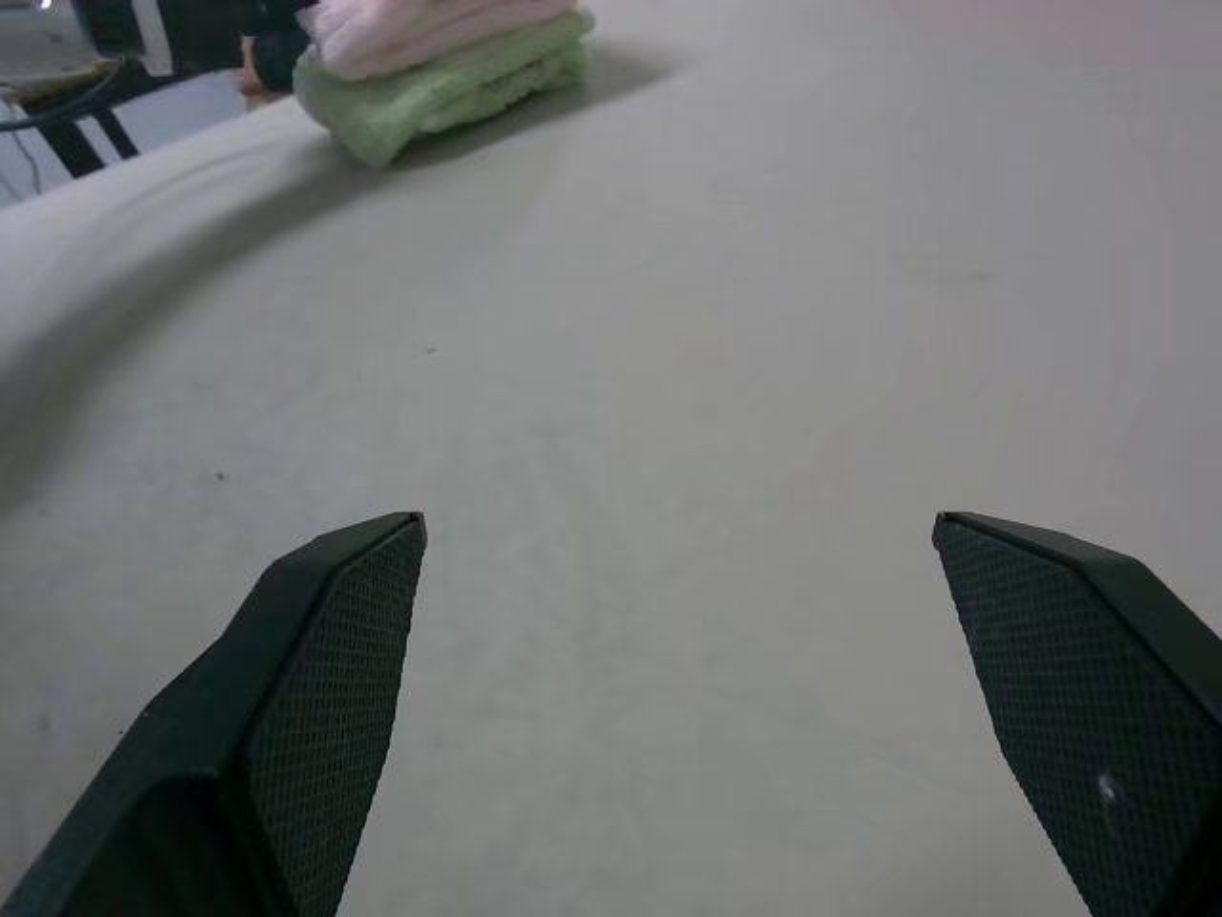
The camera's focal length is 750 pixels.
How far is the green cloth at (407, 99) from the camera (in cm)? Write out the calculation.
Physical size ~ 17.8 cm
Endpoints: (310, 115), (582, 72)
Size in the image = sqrt((582 - 310)**2 + (115 - 72)**2) = 275 px
Distance = focal length * physical size / size in the image = 750 * 17.8 / 275 = 48.5 cm
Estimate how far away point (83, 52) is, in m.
0.36
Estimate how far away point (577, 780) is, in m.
0.17
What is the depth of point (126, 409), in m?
0.35
